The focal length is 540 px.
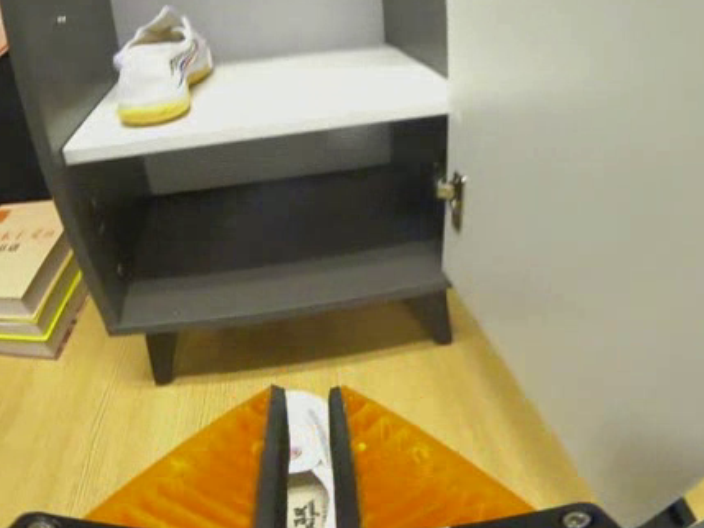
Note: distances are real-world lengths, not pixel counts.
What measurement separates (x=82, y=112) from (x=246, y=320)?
0.874 feet

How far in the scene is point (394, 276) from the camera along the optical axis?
51.6 centimetres

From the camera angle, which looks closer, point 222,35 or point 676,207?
point 676,207

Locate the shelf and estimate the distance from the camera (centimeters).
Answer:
(312, 91), 46.2 centimeters

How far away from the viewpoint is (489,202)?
389 millimetres

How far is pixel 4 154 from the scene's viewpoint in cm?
83.0

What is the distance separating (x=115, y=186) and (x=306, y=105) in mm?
241

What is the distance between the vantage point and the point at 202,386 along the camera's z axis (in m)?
0.553

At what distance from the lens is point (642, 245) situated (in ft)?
0.773

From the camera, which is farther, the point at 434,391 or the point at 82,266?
the point at 434,391

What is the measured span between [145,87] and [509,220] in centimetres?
30.4

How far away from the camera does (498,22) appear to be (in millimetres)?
299

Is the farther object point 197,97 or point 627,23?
point 197,97

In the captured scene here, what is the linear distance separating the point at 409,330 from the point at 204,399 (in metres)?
0.242

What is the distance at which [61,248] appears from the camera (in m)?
0.626

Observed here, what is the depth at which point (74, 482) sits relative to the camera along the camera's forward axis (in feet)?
1.420

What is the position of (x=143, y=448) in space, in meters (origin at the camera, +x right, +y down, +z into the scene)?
(-0.197, 0.219, 0.478)

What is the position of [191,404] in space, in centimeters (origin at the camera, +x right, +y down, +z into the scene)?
(-16.2, 17.4, 53.1)
